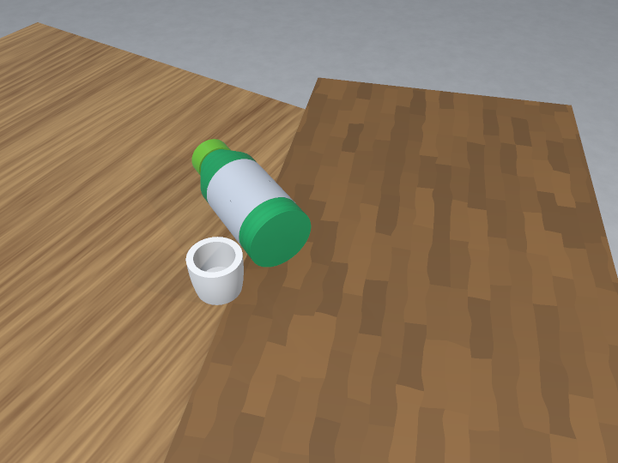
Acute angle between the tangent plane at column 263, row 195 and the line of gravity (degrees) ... 88
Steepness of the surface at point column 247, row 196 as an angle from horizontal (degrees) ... 22
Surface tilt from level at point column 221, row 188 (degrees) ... 46
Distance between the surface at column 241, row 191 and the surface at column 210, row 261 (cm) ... 5.0
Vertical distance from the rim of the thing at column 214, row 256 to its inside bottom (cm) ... 2.2
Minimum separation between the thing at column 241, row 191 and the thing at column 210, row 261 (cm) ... 0.5
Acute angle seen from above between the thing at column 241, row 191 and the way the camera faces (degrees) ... 33
